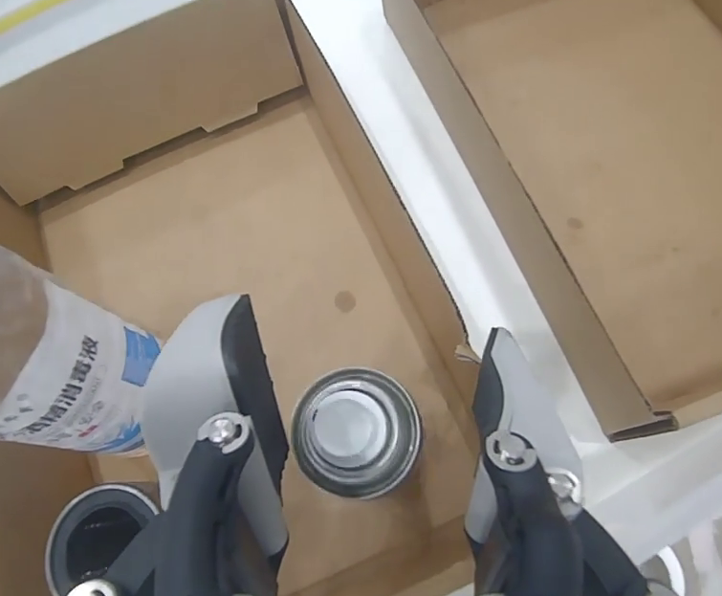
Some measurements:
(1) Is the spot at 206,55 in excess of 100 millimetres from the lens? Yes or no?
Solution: Yes.
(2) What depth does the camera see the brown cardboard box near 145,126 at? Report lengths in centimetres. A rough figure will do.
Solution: Approx. 29 centimetres.
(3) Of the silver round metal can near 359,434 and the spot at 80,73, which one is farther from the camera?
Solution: The spot at 80,73.
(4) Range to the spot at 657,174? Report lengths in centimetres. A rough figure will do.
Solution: Approx. 27 centimetres.
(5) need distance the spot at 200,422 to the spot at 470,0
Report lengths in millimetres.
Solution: Approx. 351 millimetres.
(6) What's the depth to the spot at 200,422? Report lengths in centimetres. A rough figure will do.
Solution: Approx. 10 centimetres.
